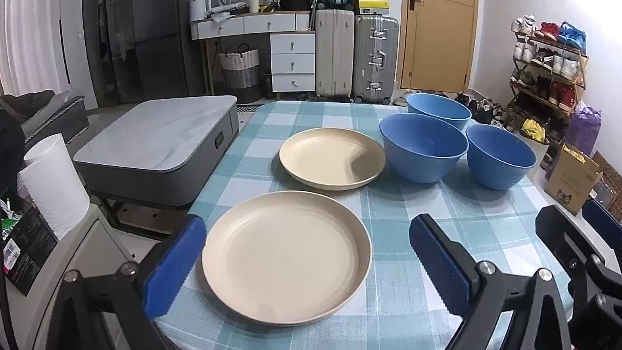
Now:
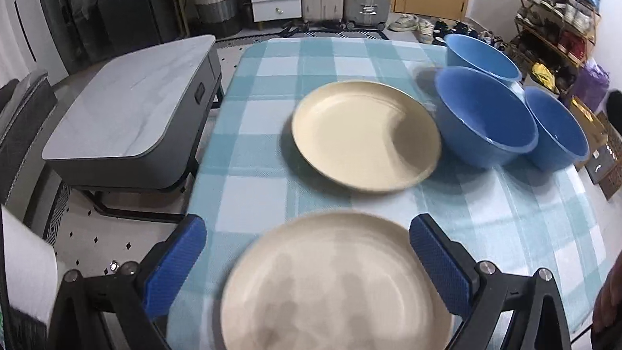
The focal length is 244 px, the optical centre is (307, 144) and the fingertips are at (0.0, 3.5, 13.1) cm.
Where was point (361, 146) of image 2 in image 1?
[326, 166]
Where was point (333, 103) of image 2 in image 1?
[312, 141]
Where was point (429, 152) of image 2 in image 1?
[374, 170]
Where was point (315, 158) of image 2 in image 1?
[292, 169]
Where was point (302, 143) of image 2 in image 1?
[285, 161]
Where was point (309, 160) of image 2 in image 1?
[288, 170]
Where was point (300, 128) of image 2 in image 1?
[285, 153]
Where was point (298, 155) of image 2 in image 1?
[282, 168]
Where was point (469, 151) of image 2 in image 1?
[407, 169]
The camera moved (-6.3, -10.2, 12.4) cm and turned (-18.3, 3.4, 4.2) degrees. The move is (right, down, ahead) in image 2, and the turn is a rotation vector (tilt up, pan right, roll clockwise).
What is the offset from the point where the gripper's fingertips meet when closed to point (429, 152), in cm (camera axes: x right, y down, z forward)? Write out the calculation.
Same point in image 1: (374, 170)
Lens distortion: too large to triangulate
Depth by eye ≈ 28.4 cm
Right of the camera ≈ 15.5 cm
Down from the camera ≈ 1.1 cm
Offset = (right, down, depth) - fingertips = (15.5, 1.1, 28.4) - (0.0, 3.5, 13.1) = (15.5, -2.4, 15.3) cm
Between the fingers? no
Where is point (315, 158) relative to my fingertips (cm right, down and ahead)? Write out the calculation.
Same point in image 1: (292, 169)
Lens distortion: small
With the camera's turn undone = (292, 169) rotated by (18.3, -3.4, -4.2) degrees = (276, 92)
Parallax in y = 92 - 158 = -66 px
Pixels from centre = 92 - 144 = -52 px
Depth = (focal length × move down - pixels from centre × move ahead) / parallax = (244 × (-10.2) - (-52) × 12.4) / (-66) = (-2488.8 - (-644.8)) / (-66) = -1844 / (-66) = 27.9 cm
Right of the camera = (x - centre x) × depth / focal length = (315 - 307) × 27.9 / 244 = 0.9 cm
Down from the camera = (y - centre y) × depth / focal length = (158 - 144) × 27.9 / 244 = 1.6 cm
Offset = (right, down, depth) - fingertips = (0.9, 1.6, 27.9) - (0.0, 3.5, 13.1) = (0.9, -1.9, 14.8) cm
Between the fingers? no
